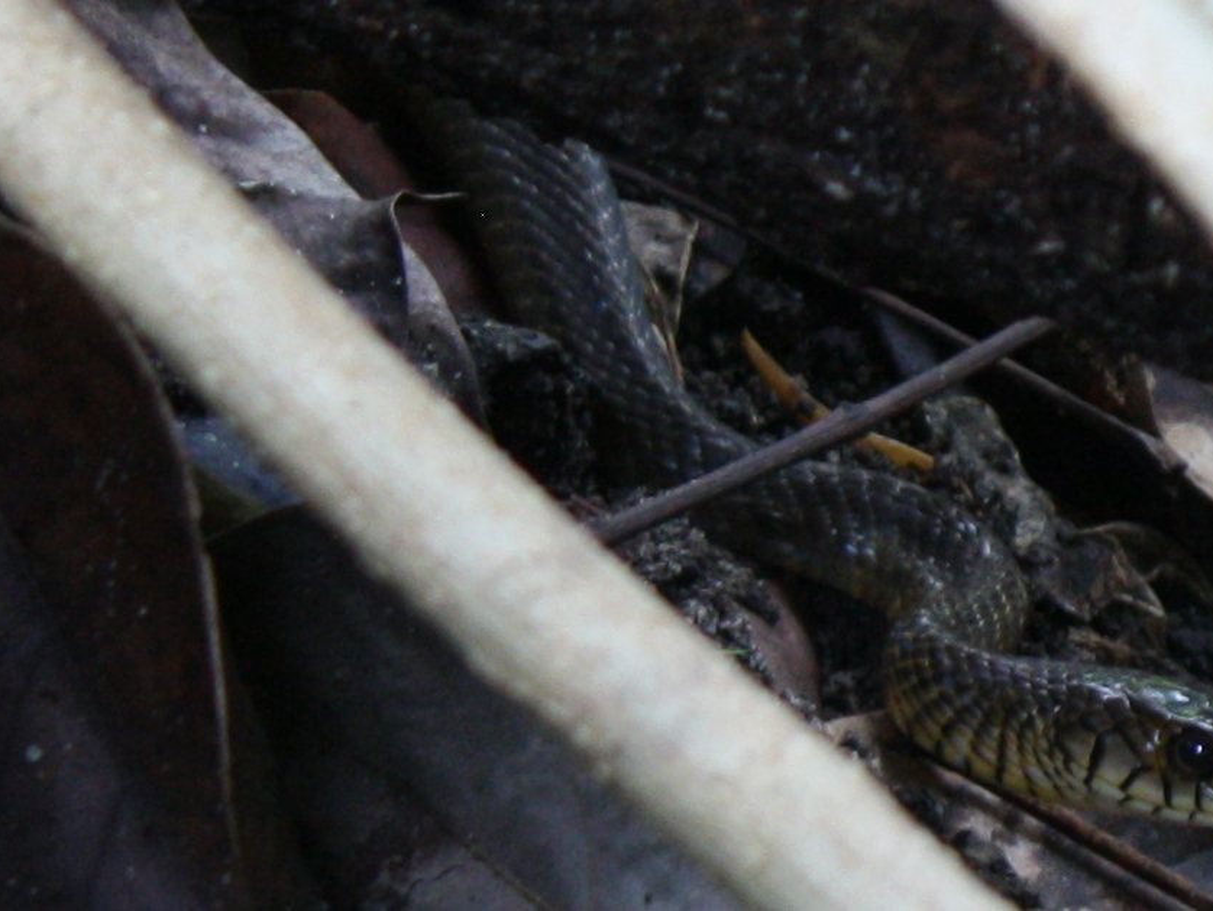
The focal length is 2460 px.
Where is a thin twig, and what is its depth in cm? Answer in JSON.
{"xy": [818, 435], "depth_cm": 33.7}
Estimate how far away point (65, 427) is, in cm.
25.0
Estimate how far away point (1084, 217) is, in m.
0.29
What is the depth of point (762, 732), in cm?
21.6
